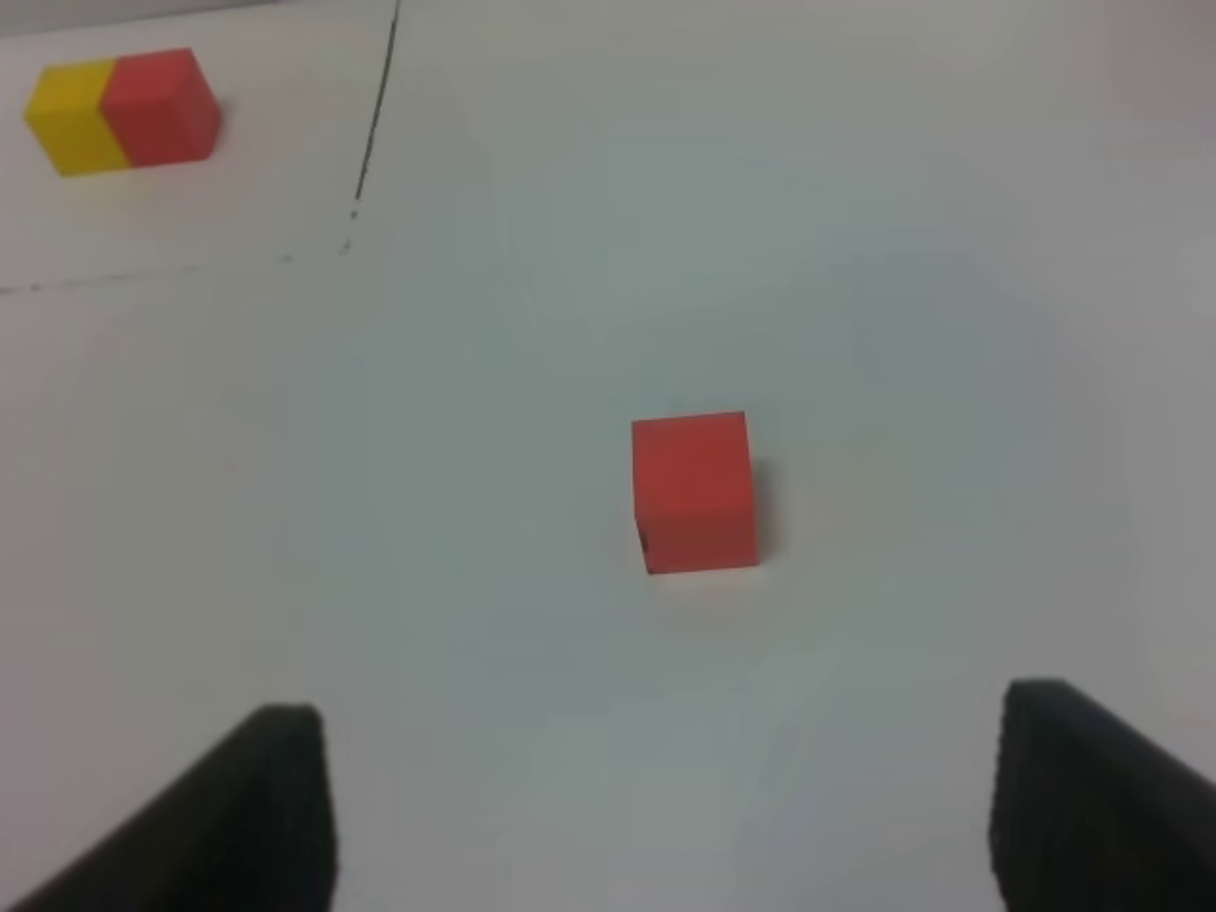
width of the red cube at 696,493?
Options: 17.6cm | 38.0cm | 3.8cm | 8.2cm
3.8cm
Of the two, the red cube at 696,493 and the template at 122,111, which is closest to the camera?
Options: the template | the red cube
the red cube
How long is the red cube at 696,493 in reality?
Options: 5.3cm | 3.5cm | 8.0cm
5.3cm
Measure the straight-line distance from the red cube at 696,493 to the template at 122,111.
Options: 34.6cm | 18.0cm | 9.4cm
34.6cm
